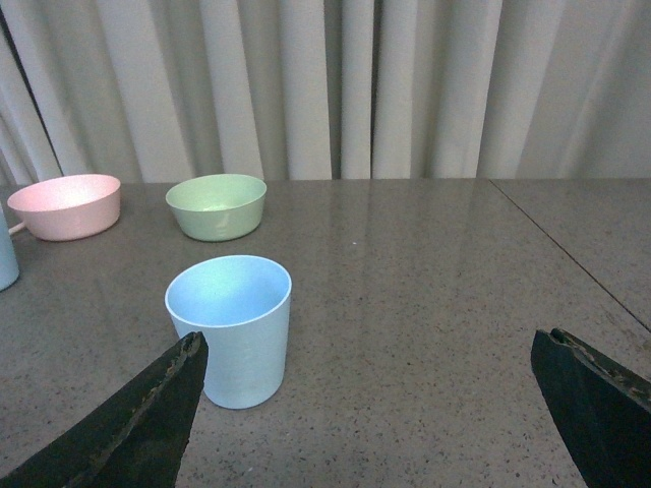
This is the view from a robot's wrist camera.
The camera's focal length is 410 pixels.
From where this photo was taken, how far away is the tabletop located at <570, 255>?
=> 44.0 cm
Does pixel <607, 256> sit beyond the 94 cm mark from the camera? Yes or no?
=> no
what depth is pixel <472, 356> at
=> 31.2 cm
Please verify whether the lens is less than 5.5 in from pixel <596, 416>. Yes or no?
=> yes
